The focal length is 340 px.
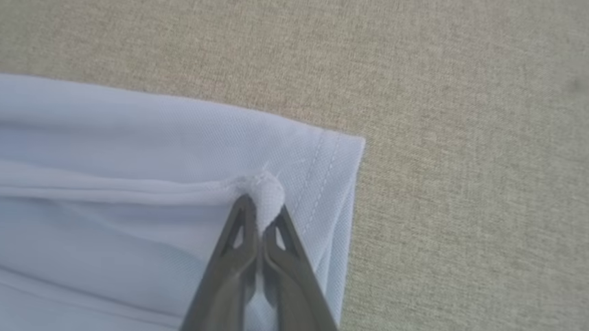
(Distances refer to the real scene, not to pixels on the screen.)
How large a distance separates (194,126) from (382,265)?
96mm

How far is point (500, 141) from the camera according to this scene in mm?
171

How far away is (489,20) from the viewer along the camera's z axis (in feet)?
0.65

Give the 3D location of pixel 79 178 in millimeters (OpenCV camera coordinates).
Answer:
(-87, 5, 128)

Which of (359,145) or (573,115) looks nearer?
(359,145)

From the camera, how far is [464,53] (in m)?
0.19

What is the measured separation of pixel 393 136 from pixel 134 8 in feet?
0.49

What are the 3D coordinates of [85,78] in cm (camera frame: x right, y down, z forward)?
(-10.3, -4.4, 15.7)

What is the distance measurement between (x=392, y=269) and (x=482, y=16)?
14.9 cm

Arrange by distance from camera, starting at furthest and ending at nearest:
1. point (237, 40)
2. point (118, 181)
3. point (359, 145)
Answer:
point (237, 40)
point (359, 145)
point (118, 181)

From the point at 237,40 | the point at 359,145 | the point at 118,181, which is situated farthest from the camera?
the point at 237,40

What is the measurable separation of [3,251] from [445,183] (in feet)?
0.61

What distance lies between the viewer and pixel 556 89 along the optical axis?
0.19 metres

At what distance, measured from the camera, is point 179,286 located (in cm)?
12.2

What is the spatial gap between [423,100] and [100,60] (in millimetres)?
162

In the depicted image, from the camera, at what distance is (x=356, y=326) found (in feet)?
0.44

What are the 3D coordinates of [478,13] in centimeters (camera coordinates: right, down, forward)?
(10.0, -8.3, 20.0)

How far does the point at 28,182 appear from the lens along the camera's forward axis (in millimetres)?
124

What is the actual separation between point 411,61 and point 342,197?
8.7 centimetres

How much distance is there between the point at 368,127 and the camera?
0.17 metres

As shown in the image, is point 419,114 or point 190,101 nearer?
point 190,101

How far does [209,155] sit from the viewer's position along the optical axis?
138mm

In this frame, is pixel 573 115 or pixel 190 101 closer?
pixel 190 101
